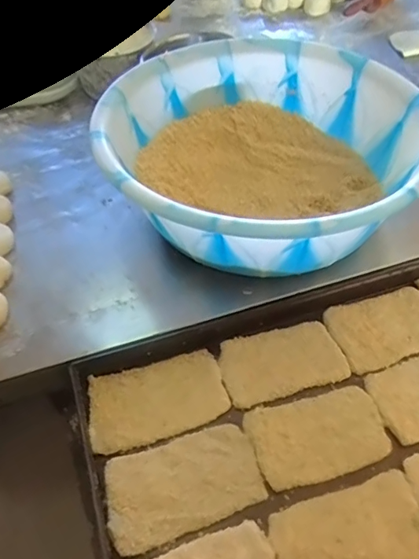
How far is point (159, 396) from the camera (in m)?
0.53
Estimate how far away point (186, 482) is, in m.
0.48
